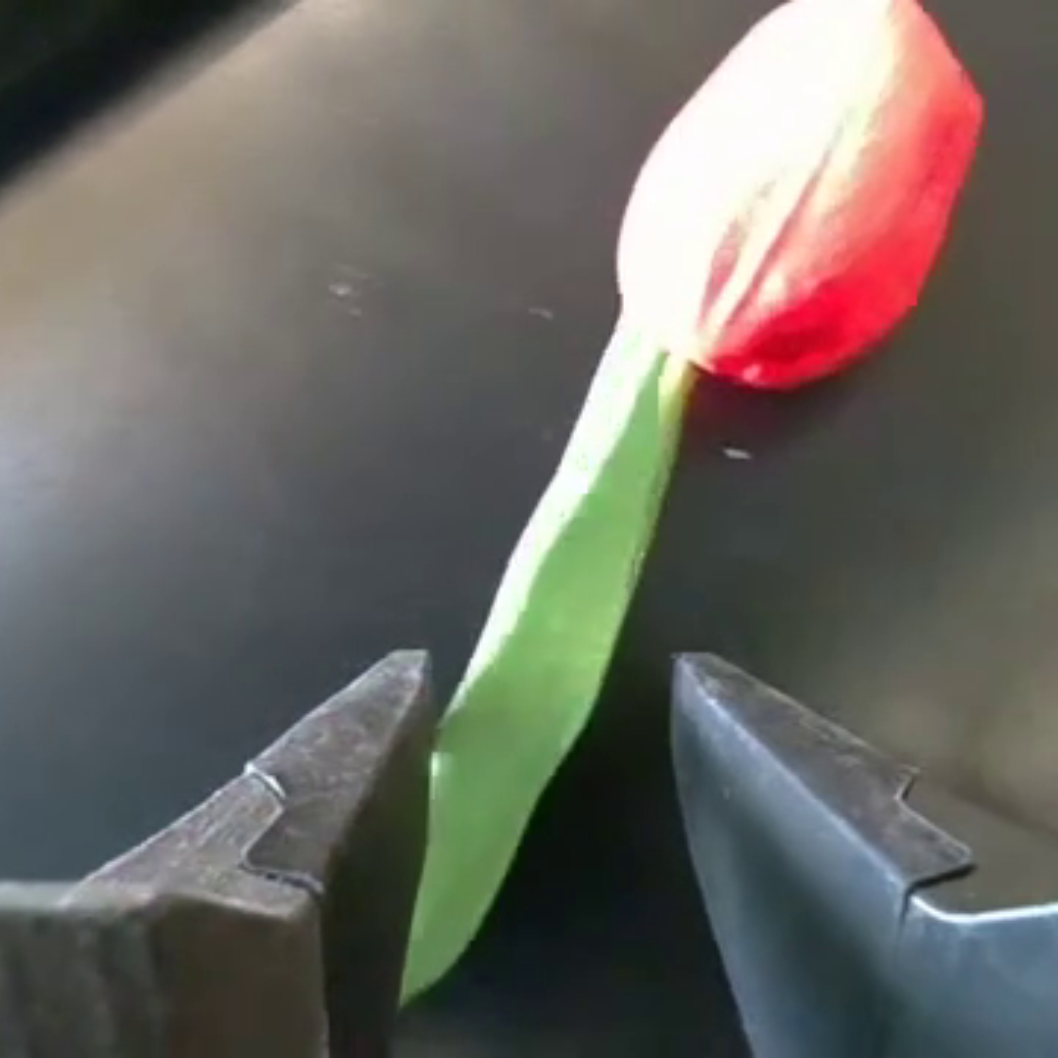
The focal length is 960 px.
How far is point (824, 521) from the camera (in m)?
0.120
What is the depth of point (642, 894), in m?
0.115
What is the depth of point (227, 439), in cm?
13.9
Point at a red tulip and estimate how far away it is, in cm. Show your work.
Location: (806, 166)
Edges: (675, 121), (938, 244)
Size in the image = sqrt((938 - 675)^2 + (244 - 121)^2) = 290 px
Real size: about 3.3 cm
Distance from the camera = focal length * real size / size in the image = 960 * 3.3 / 290 = 10.9 cm
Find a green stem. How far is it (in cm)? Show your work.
Location: (518, 709)
Edges: (477, 645), (594, 694)
Size in the image = sqrt((594 - 477)^2 + (694 - 645)^2) = 127 px
Real size: about 1.5 cm
Distance from the camera = focal length * real size / size in the image = 960 * 1.5 / 127 = 11.3 cm
